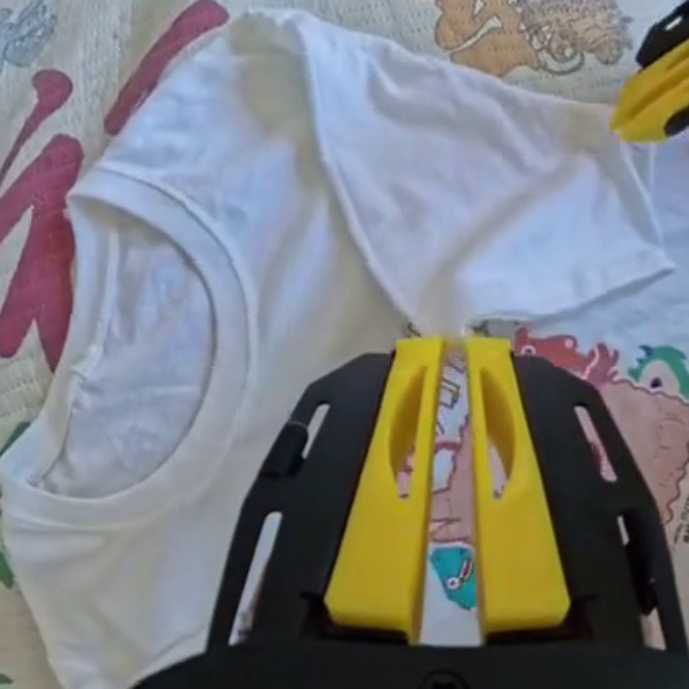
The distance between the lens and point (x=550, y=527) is 6.7 cm.
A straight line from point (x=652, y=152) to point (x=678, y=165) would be 2.4 cm long.
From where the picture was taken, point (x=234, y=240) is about 23.8 cm away.
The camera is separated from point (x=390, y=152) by 24.4 cm.
